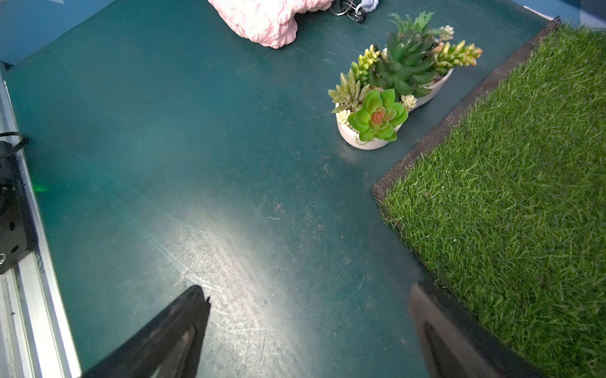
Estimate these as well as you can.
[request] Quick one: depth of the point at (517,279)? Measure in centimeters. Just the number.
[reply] 21.1
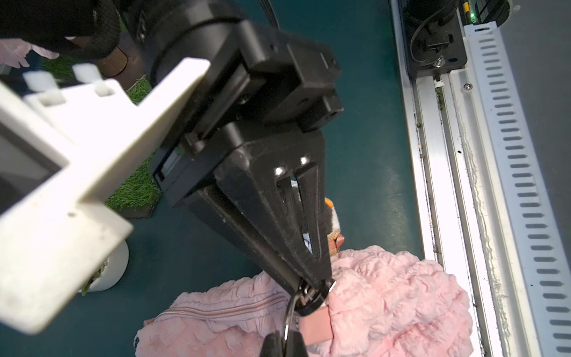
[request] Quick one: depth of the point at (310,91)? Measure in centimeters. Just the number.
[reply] 9.6
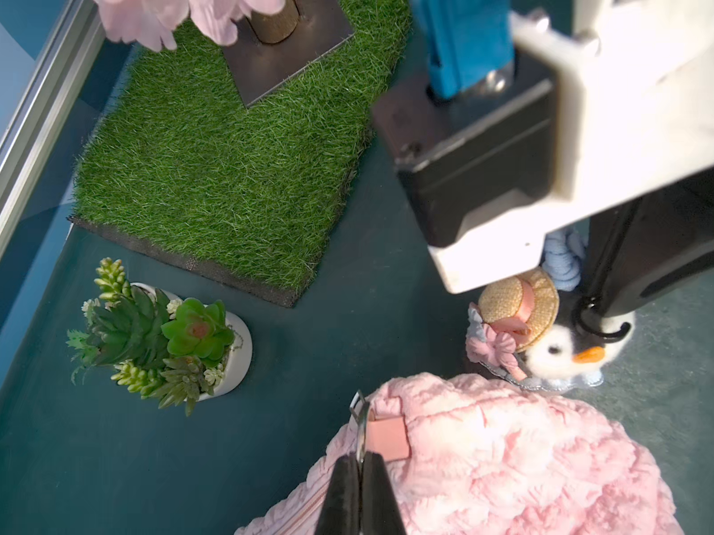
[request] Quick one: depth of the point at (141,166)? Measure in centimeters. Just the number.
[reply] 37.5
